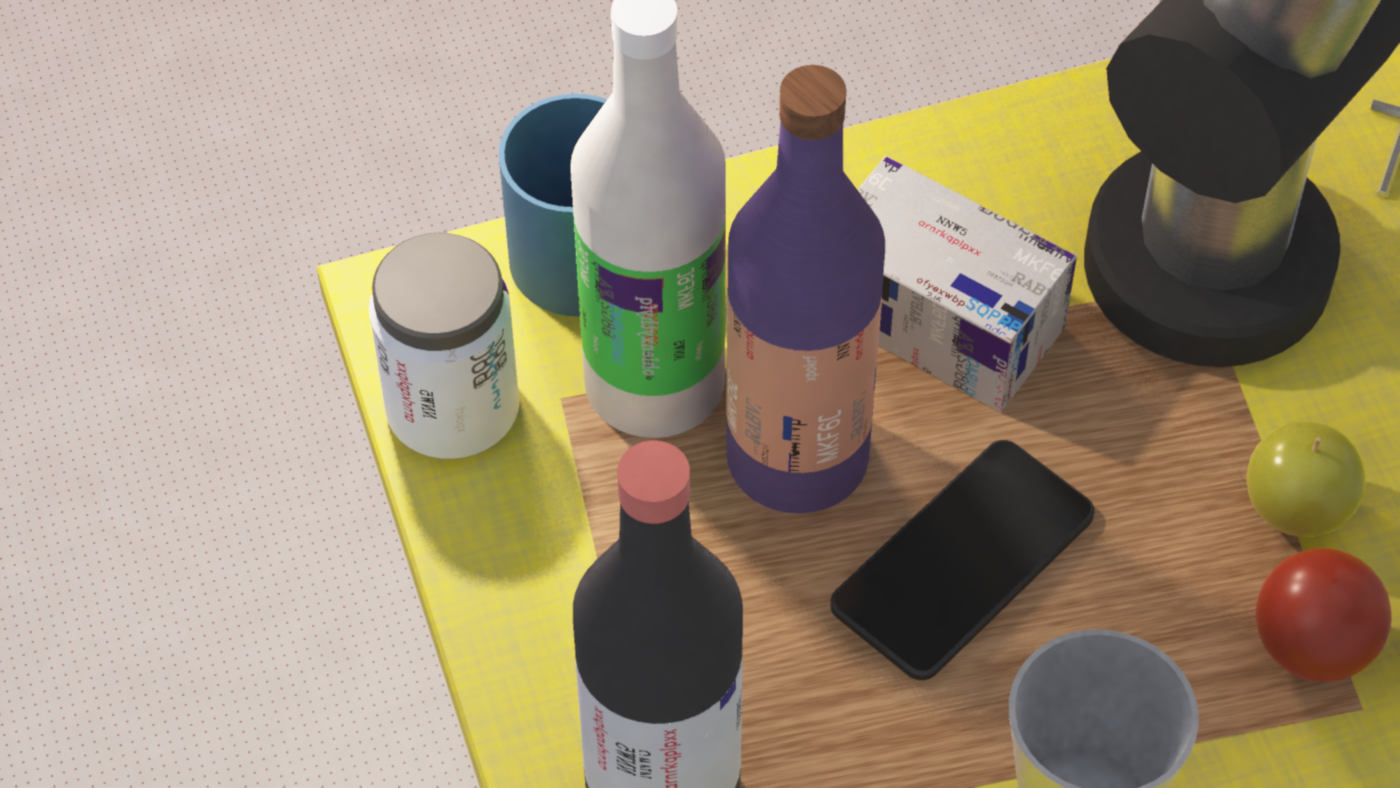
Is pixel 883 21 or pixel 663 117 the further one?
pixel 883 21

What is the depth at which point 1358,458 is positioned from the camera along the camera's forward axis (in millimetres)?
1570

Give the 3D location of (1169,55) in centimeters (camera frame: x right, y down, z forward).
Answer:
(22.9, -16.5, 149.3)

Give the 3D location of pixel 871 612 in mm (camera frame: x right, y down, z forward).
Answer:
(87, 111, 1563)

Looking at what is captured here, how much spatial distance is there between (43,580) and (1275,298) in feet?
3.979

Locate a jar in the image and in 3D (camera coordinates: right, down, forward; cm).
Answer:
(444,345), at (-12.8, -2.4, 153.8)

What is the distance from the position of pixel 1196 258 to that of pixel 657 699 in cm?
44.4

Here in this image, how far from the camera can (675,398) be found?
1.605 meters

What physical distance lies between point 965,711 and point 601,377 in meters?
0.258

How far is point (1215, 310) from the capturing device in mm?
1635

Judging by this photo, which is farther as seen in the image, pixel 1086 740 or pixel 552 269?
pixel 552 269

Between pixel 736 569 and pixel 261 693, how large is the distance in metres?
0.931

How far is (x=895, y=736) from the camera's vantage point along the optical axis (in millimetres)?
1533

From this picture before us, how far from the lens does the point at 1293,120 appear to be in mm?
1485

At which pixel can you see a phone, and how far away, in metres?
(961, 559), 1.581 metres

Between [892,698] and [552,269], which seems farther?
[552,269]

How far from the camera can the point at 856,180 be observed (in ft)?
5.672

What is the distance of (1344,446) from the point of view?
5.140ft

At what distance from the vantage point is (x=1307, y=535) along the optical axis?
157.6 centimetres
